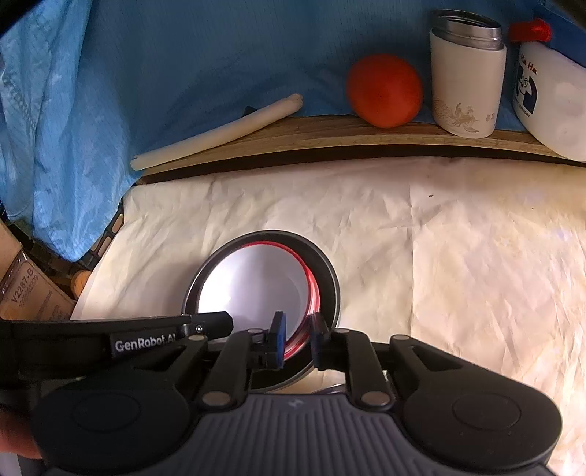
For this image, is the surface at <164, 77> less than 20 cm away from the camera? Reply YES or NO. NO.
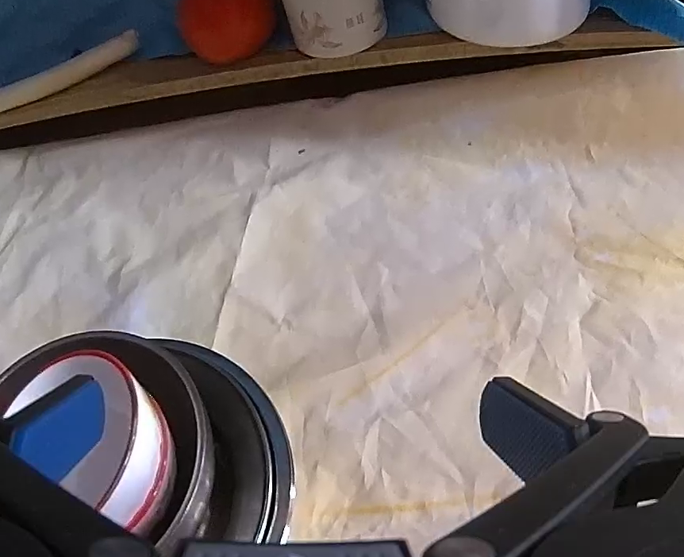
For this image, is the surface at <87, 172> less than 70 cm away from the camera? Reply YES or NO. YES.
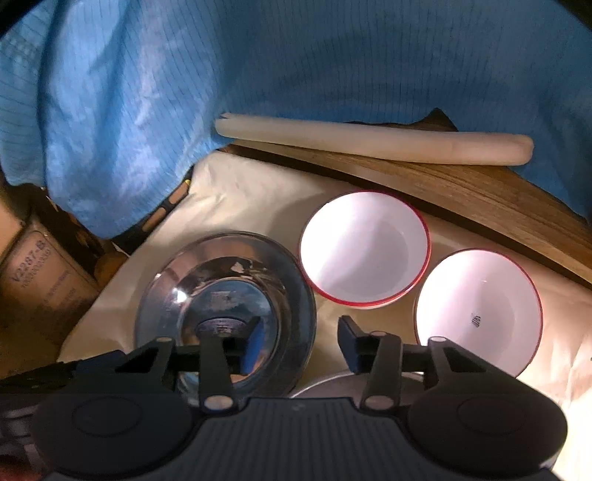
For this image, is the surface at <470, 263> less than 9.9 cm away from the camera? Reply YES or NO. NO.
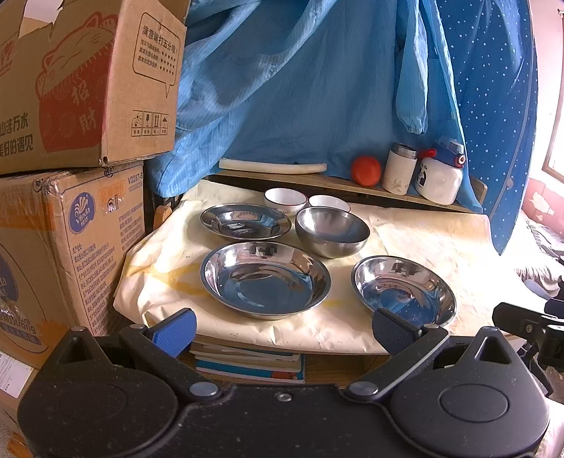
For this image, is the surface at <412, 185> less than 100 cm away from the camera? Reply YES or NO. YES.
